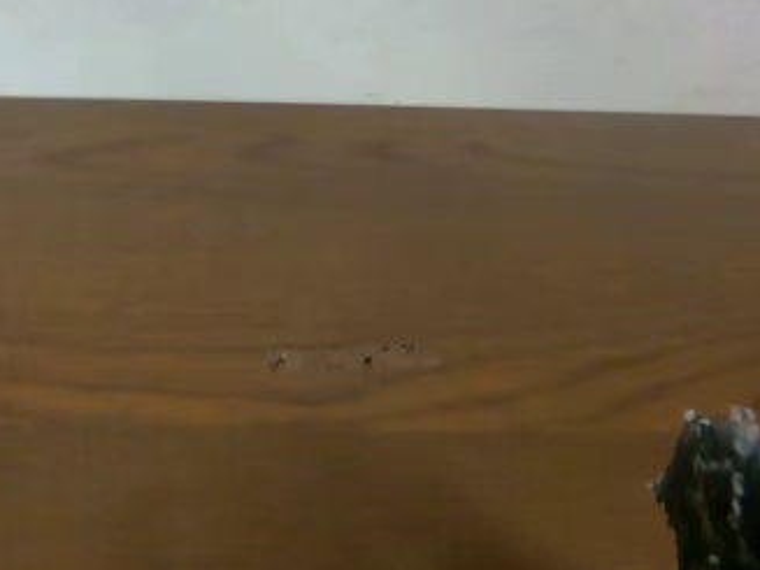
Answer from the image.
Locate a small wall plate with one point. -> There isn't a small wall plate in this view.
Give the pixel coordinates of a small scuff. -> (347, 357)
